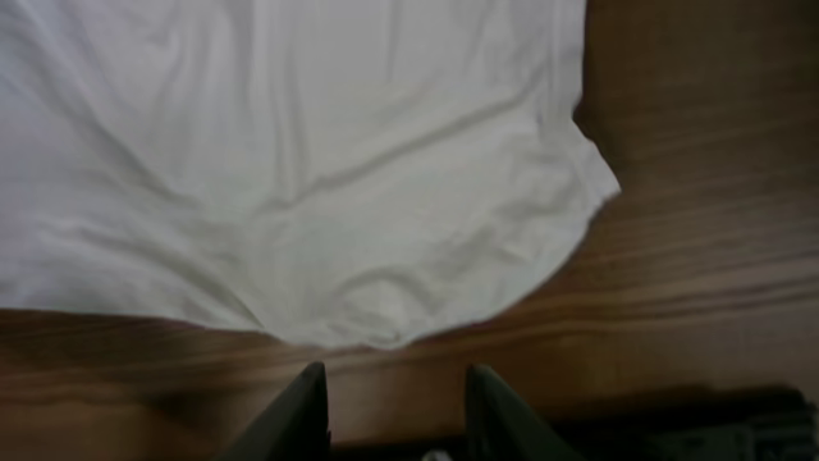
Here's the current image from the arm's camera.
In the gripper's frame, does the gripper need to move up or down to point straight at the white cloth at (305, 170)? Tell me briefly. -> Go down.
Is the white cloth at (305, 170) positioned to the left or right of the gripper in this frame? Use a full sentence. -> To center on the white cloth at (305, 170), the arm must translate left.
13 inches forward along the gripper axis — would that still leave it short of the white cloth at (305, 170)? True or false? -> false
